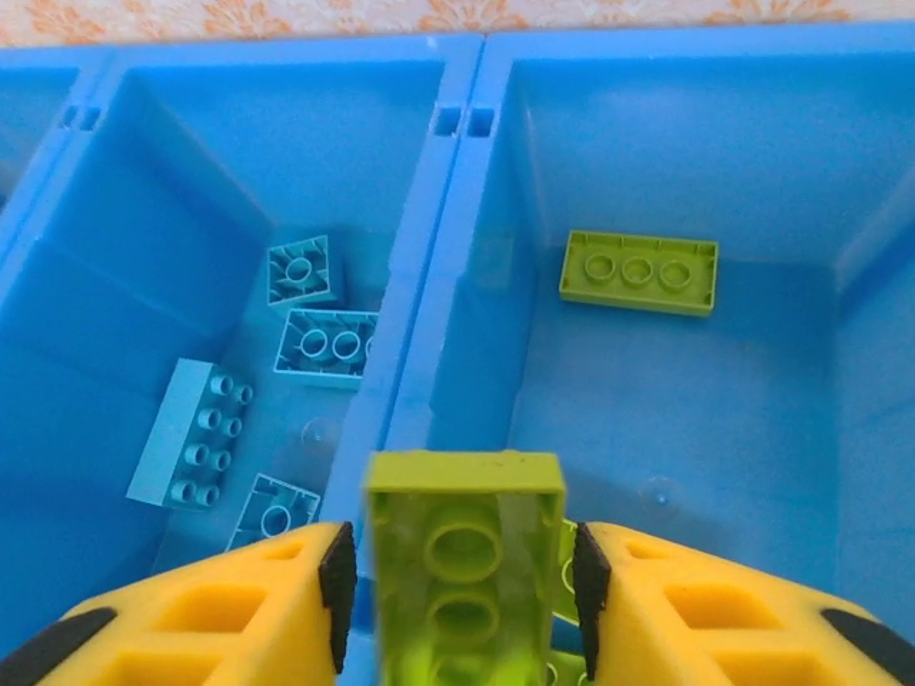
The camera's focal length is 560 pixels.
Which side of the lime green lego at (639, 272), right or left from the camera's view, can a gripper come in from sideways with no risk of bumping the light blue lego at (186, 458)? right
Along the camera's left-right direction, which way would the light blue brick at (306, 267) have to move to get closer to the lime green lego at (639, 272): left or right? right
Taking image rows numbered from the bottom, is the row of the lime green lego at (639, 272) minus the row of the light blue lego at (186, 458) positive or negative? positive
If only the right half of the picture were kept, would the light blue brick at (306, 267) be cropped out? yes
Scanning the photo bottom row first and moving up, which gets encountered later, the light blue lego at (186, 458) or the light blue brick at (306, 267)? the light blue brick
